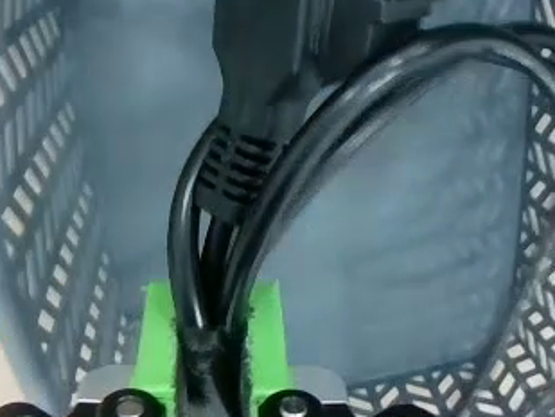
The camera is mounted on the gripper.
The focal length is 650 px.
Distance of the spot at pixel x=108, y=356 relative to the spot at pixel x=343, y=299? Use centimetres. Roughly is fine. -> 12
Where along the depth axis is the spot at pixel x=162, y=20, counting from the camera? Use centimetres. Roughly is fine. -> 25
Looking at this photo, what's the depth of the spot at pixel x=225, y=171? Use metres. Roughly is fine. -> 0.12
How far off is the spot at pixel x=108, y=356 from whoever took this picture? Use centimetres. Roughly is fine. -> 26
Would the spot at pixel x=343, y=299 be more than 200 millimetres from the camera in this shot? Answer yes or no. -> yes
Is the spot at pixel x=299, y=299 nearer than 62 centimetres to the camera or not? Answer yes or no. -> yes
